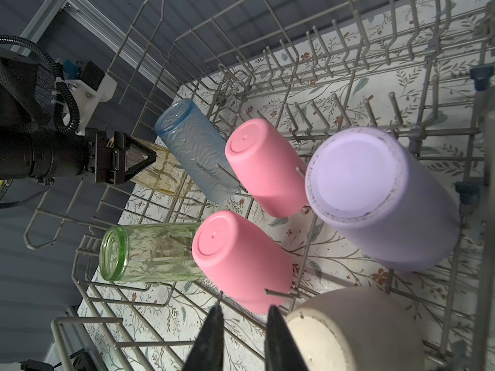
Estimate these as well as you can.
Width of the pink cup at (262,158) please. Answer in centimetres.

6.9 cm

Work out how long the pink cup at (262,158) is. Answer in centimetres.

11.8 cm

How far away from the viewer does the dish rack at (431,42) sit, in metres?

0.328 m

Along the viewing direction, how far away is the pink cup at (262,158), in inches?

10.1 in

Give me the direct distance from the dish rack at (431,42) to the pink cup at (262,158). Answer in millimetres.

285 mm

